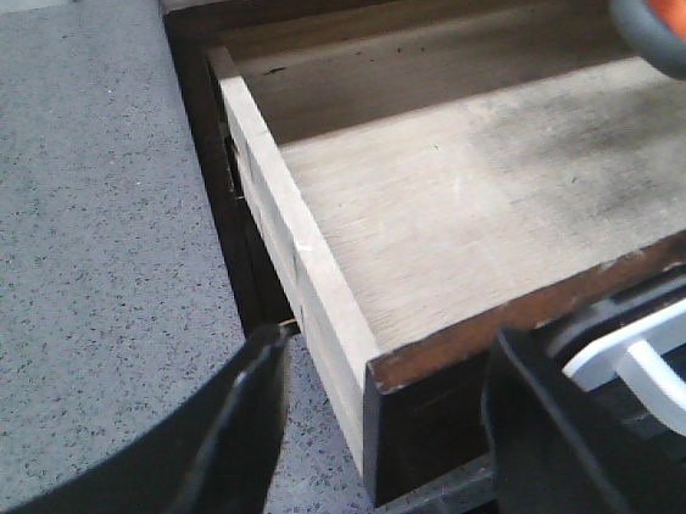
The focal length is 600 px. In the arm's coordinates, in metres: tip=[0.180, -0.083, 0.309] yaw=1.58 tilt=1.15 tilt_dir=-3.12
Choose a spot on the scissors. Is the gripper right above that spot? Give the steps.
Scissors: pixel (664, 11)
Where the gripper would land: (388, 380)
Gap right in the picture ~ 0.100 m
Gap up in the picture ~ 0.146 m
Picture right, in the arm's axes = (cos(yaw), sin(yaw)) = (cos(1.58), sin(1.58)) = (-0.009, 1.000)
Picture up, in the arm's axes = (-sin(yaw), cos(yaw)) = (-1.000, -0.009)
Move = gap right * picture right + gap up * picture up = 0.100 * (-0.009, 1.000) + 0.146 * (-1.000, -0.009) = (-0.147, 0.099) m
Target = tip + move = (0.180, -0.083) + (-0.147, 0.099) = (0.033, 0.016) m
Length of the move = sqrt((-0.147)**2 + 0.099**2) = 0.177 m
Lined up (within 0.02 m)? 0.177 >= 0.02, so no
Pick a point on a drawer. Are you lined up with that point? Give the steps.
Drawer: pixel (464, 166)
Where the gripper would land: (388, 380)
Gap right in the picture ~ 0.036 m
Gap up in the picture ~ 0.159 m
Picture right, in the arm's axes = (cos(yaw), sin(yaw)) = (cos(1.58), sin(1.58)) = (-0.009, 1.000)
Picture up, in the arm's axes = (-sin(yaw), cos(yaw)) = (-1.000, -0.009)
Move = gap right * picture right + gap up * picture up = 0.036 * (-0.009, 1.000) + 0.159 * (-1.000, -0.009) = (-0.159, 0.035) m
Target = tip + move = (0.180, -0.083) + (-0.159, 0.035) = (0.021, -0.048) m
Length of the move = sqrt((-0.159)**2 + 0.035**2) = 0.163 m
Lined up (within 0.02 m)? 0.163 >= 0.02, so no
